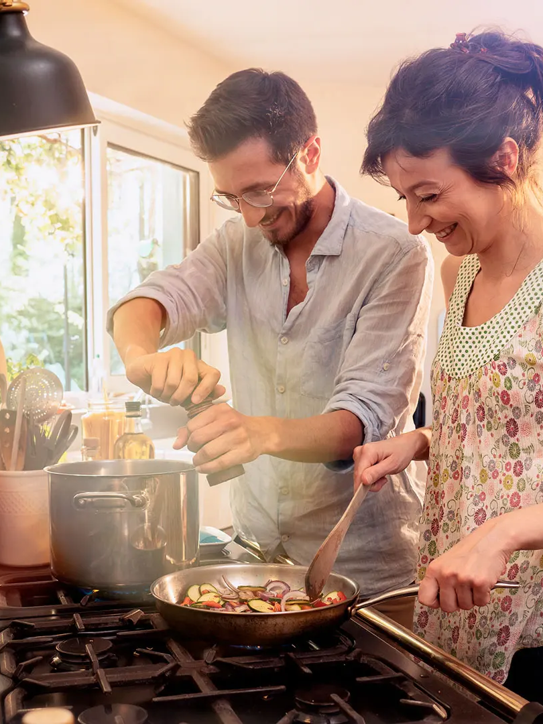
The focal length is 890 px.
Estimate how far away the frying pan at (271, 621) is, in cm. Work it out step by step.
Edges: (154, 605), (365, 605)
True span across the line of sight: about 21.6 cm
Apparent span = 365 - 154 = 211 px
Depth = focal length * true span / apparent span = 890 * 21.6 / 211 = 91.1 cm
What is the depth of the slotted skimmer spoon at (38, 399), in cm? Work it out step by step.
Edges: (12, 380), (59, 406)
True span across the line of sight: about 9.3 cm
Apparent span = sqrt((59 - 12)^2 + (406 - 380)^2) = 54 px
Depth = focal length * true span / apparent span = 890 * 9.3 / 54 = 153.3 cm
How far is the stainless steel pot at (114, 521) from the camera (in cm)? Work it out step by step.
Edges: (50, 529), (199, 529)
True span across the line of sight: about 18.2 cm
Apparent span = 199 - 50 = 149 px
Depth = focal length * true span / apparent span = 890 * 18.2 / 149 = 108.7 cm
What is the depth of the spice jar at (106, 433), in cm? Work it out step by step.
Edges: (103, 400), (103, 459)
True span across the line of sight: about 11.9 cm
Apparent span = 459 - 400 = 59 px
Depth = focal length * true span / apparent span = 890 * 11.9 / 59 = 179.5 cm
